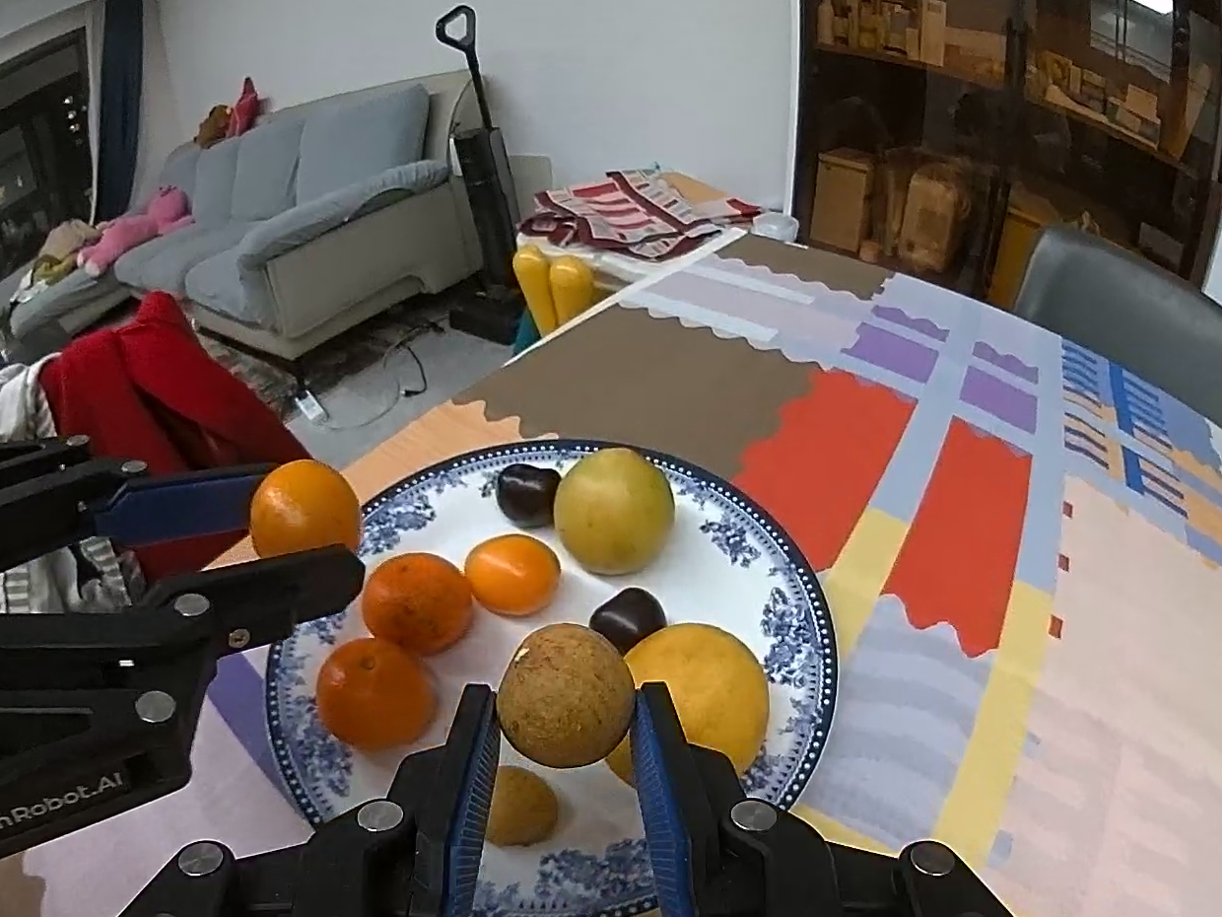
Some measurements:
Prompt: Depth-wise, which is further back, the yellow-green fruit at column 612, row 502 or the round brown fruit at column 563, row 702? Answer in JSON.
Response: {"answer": "yellow-green fruit"}

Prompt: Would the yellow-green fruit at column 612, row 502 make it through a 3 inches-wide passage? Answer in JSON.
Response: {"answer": true}

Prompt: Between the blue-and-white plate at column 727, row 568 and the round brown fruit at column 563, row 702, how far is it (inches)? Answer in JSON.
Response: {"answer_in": 6.1}

